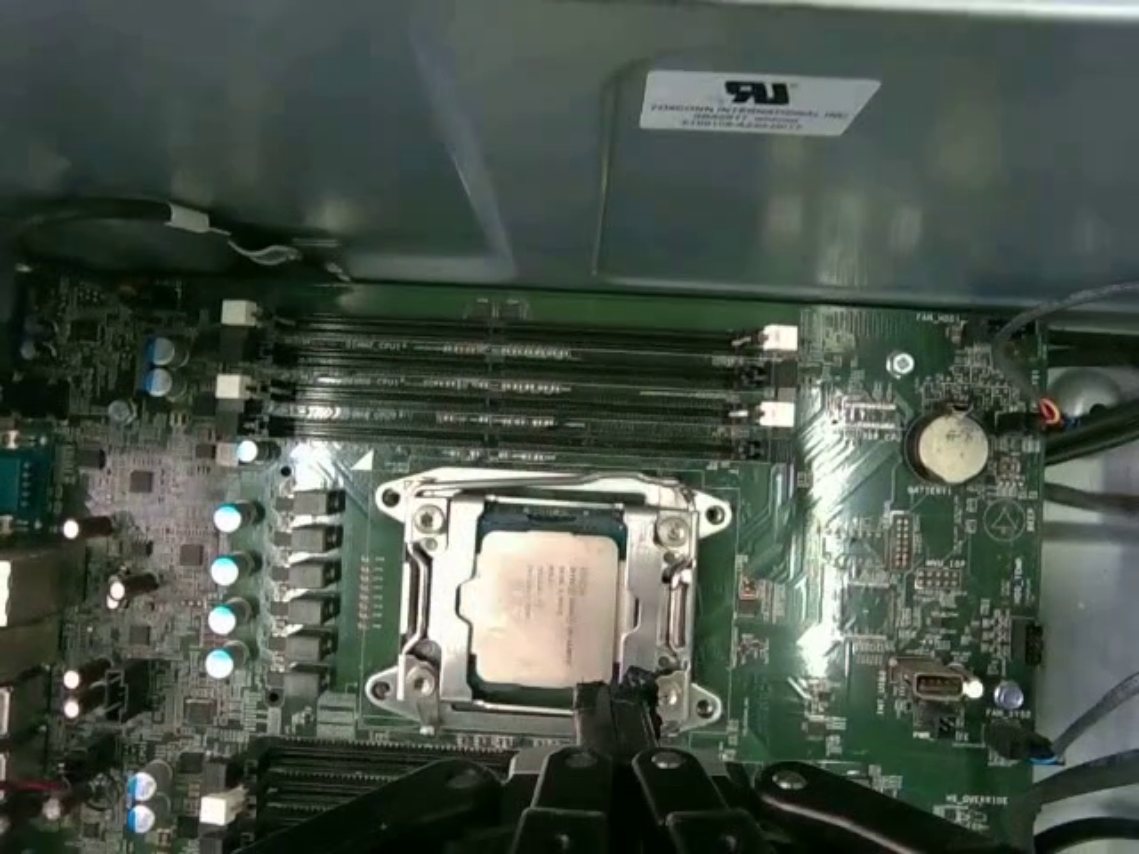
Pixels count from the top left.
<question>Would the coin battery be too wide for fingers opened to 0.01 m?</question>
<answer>yep</answer>
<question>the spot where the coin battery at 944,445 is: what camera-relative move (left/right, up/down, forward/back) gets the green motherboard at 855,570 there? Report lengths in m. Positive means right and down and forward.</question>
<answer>+0.024, -0.037, -0.005</answer>
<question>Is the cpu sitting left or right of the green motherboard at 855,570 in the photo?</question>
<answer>left</answer>
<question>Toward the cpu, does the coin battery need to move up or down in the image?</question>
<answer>down</answer>
